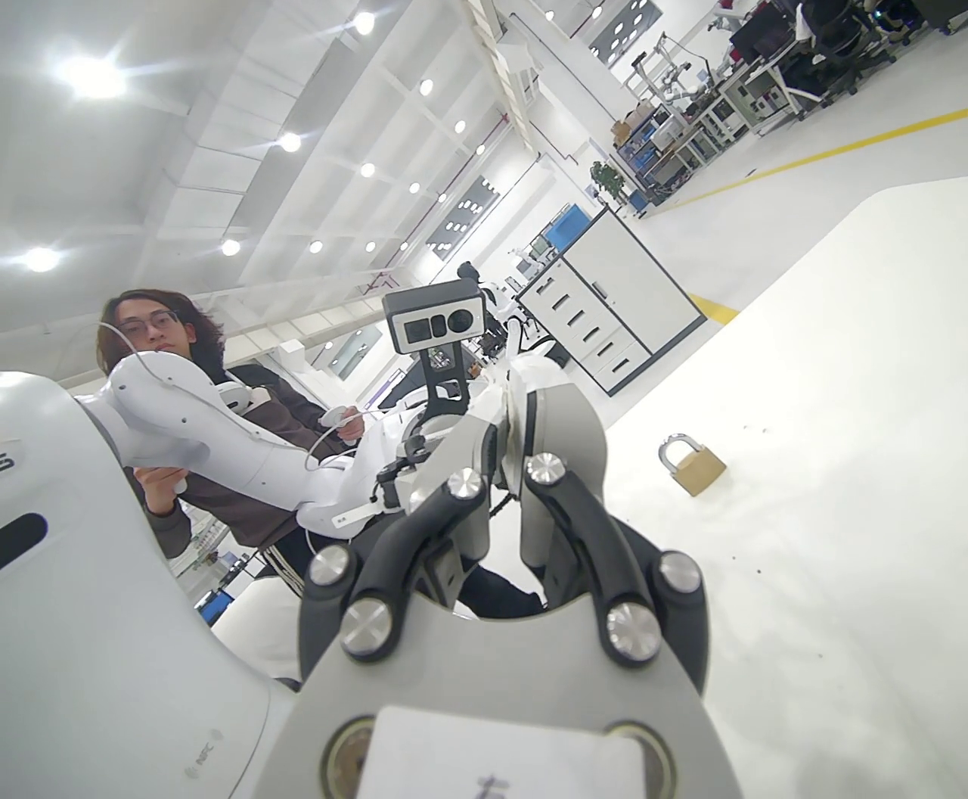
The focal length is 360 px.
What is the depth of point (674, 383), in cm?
52.4
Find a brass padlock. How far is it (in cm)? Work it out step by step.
Pixel: (700, 467)
Opposite edges: (673, 477), (704, 446)
Span in pixels = √((704 - 673)² + (477 - 446)²) = 44 px
Actual span ≈ 4.1 cm
Distance from the camera = focal length · actual span / span in pixels = 360 · 4.1 / 44 = 33.5 cm
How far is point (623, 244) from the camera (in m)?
1.923
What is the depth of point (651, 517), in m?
0.374
